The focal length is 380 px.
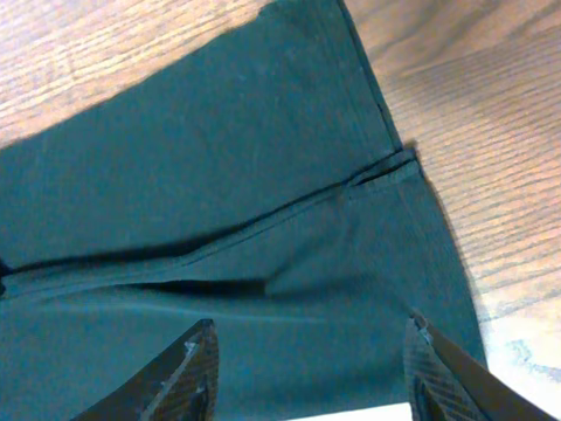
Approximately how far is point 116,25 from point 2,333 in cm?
28.6

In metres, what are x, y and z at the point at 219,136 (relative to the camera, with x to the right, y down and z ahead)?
(-0.044, -0.054, 0.281)

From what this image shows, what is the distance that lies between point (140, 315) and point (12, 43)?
0.253 meters

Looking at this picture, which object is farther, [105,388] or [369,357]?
[105,388]

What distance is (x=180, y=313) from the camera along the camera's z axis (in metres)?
0.299

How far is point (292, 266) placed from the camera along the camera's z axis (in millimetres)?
269

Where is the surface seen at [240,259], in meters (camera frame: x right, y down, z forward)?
(-0.029, 0.035, 0.280)

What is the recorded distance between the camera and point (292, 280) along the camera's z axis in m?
0.269

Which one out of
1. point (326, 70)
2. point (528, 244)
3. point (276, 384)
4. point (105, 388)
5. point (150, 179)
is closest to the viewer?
point (528, 244)

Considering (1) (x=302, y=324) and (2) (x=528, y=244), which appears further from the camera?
(1) (x=302, y=324)

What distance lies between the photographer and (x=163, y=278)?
0.986 feet

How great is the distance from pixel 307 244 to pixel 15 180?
0.262 metres

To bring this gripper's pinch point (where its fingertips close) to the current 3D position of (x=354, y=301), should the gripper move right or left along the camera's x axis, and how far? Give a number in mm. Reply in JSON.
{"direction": "right", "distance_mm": 44}

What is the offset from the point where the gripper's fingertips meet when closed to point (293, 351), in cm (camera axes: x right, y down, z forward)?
(0.3, 6.7, 17.7)

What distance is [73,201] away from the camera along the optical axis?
324 millimetres

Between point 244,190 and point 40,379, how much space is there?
10.02 inches

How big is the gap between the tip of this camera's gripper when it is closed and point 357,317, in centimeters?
17.3

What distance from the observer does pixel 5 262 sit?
348 millimetres

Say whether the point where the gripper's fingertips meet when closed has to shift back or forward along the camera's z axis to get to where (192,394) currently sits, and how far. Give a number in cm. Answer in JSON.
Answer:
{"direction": "back", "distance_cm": 1.7}

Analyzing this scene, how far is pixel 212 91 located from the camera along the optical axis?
28.0 centimetres

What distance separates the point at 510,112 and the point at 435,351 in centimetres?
20.5

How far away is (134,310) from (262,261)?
11.8cm

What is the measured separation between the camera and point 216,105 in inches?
11.01

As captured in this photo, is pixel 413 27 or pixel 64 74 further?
pixel 64 74

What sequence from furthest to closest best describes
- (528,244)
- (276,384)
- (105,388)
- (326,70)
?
(105,388) > (276,384) > (326,70) > (528,244)

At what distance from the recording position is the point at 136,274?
1.004 feet

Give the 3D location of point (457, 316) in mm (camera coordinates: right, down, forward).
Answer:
(114, 68, 236)
